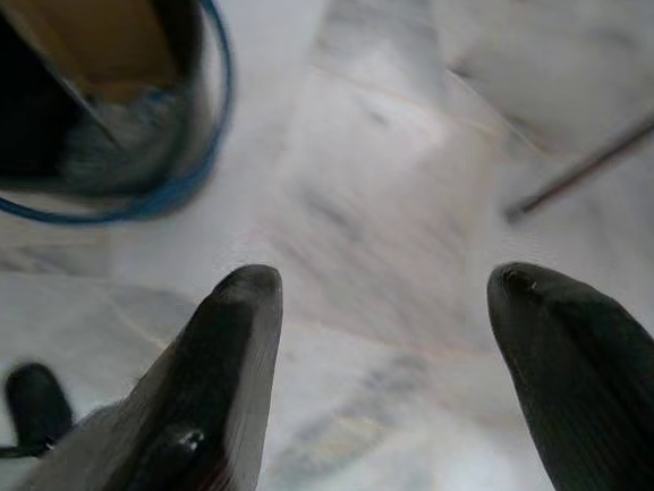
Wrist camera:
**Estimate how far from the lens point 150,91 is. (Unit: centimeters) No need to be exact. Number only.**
62

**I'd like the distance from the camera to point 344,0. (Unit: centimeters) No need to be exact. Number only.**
77

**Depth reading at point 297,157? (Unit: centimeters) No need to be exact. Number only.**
70

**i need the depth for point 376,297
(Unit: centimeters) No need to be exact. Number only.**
68

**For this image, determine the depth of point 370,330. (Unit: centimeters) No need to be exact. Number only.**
67

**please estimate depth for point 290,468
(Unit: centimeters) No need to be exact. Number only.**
63

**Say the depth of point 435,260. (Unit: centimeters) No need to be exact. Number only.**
70

